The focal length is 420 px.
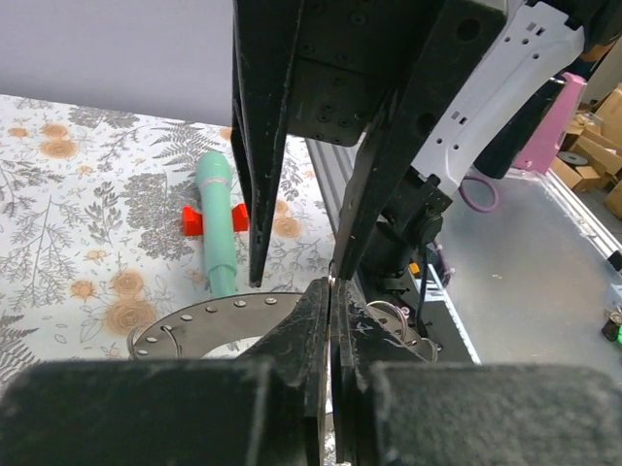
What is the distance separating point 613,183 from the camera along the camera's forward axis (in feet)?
9.830

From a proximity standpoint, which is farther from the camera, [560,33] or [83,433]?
[560,33]

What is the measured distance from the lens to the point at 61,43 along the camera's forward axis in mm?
590

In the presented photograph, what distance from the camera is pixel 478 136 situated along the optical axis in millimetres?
406

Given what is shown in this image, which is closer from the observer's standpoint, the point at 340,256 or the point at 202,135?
the point at 340,256

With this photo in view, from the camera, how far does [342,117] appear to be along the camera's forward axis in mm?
189

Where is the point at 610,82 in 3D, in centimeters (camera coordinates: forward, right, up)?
(337.5, 256.6, 129.6)

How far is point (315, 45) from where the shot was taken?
154 millimetres

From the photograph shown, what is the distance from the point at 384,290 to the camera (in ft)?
1.623

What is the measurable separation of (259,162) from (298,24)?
1.85 inches

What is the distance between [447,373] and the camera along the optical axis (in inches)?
1.25

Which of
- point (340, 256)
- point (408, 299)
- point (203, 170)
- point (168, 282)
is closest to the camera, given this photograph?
point (340, 256)

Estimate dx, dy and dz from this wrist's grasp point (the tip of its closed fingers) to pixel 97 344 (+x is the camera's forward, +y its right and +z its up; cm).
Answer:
(22.9, -19.5, -7.7)

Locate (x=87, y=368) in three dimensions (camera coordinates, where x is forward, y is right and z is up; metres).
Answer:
(0.034, -0.018, -0.011)

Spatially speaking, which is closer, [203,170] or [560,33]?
[560,33]

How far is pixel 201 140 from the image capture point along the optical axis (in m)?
0.646

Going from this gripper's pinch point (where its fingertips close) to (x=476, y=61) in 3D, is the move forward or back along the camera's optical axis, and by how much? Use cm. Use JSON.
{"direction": "back", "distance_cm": 1.8}

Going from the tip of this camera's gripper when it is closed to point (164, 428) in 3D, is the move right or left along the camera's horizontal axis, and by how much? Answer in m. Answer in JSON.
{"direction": "left", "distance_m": 0.019}

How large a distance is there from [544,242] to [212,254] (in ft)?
1.842

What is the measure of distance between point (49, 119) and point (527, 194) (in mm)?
814

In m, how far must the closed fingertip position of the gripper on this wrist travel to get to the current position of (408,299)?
0.369

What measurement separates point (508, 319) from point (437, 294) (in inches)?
4.01

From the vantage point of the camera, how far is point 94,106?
2.146 feet

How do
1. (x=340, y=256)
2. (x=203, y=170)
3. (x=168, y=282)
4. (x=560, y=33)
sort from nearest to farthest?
(x=340, y=256), (x=560, y=33), (x=168, y=282), (x=203, y=170)

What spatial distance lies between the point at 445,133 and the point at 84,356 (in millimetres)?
393

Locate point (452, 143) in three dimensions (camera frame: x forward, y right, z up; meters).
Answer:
(0.413, 0.143, 0.091)

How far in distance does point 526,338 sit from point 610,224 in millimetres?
2834
